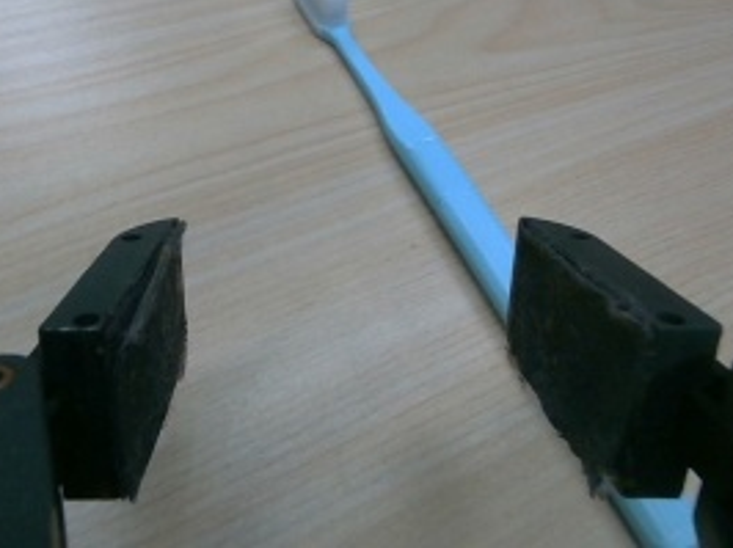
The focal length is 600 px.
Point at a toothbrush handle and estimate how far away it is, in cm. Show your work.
Location: (453, 196)
Edges: (414, 179), (452, 155)
Size in the image = √((452 - 414)² + (179 - 155)²) = 45 px
Real size ≈ 1.2 cm
Depth = focal length × real size / size in the image = 600 × 1.2 / 45 = 16.0 cm
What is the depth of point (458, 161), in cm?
16.7
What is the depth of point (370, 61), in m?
0.19
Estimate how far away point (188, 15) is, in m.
0.19
